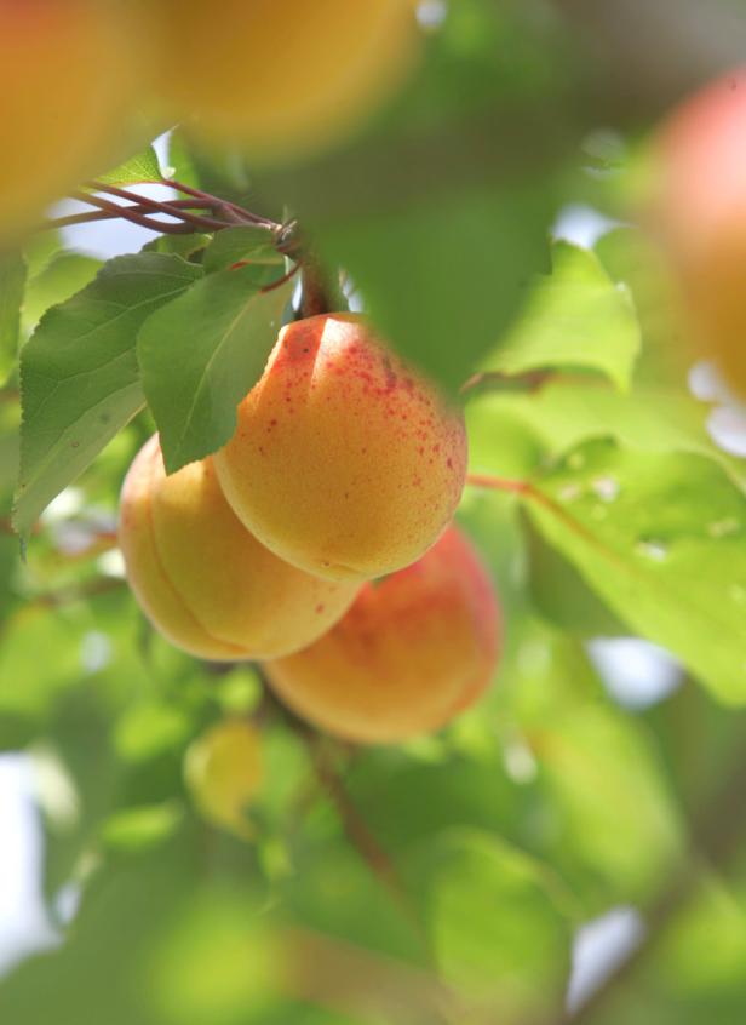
Prompt: What is the Euclidean distance between the spot at pixel 171,347 and the apricot at 343,454?
Response: approx. 3.3 cm

Prompt: Which is closer: the spot at pixel 388,725, the spot at pixel 171,347?
Response: the spot at pixel 171,347

Prompt: I want to know how far the green leaf at 86,374 is from the spot at pixel 388,725.
Response: approx. 12.6 cm

Prompt: Depth-wise, which is further back, the green leaf at 86,374 or the spot at pixel 350,56?
Response: the green leaf at 86,374

Prompt: What's the distance to the apricot at 343,454 from the camera position?
Response: approx. 33.7 cm

